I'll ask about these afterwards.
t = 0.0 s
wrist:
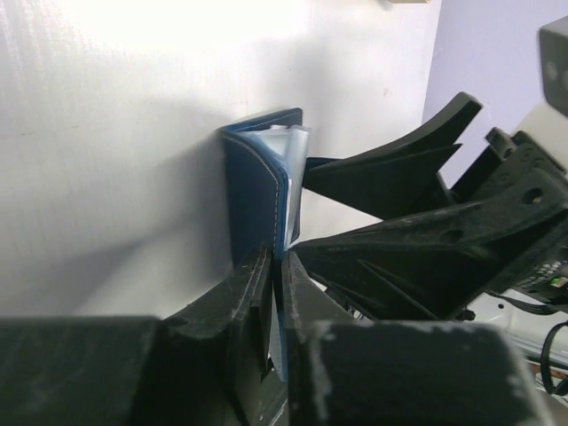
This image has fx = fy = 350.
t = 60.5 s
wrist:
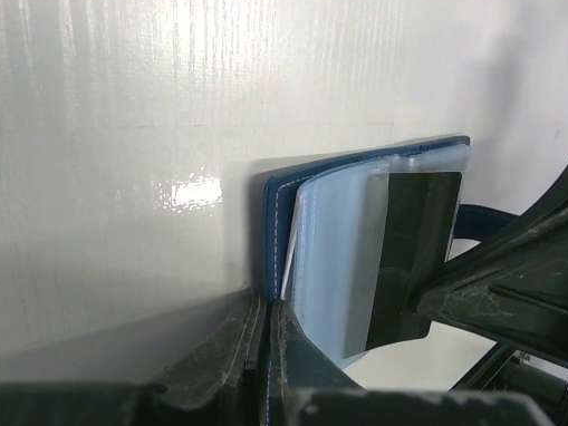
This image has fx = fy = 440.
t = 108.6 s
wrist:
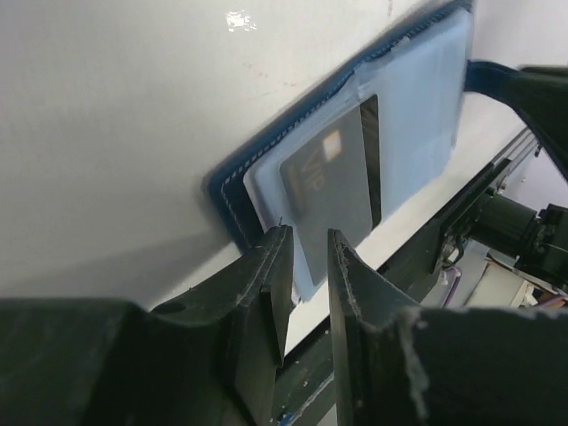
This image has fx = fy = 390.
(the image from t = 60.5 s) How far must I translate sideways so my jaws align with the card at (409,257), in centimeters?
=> right: 6.3
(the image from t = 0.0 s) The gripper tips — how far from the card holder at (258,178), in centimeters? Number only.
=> 4.0
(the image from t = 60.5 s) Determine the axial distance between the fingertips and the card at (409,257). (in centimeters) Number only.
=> 4.7
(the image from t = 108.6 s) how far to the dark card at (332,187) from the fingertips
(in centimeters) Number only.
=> 2.8
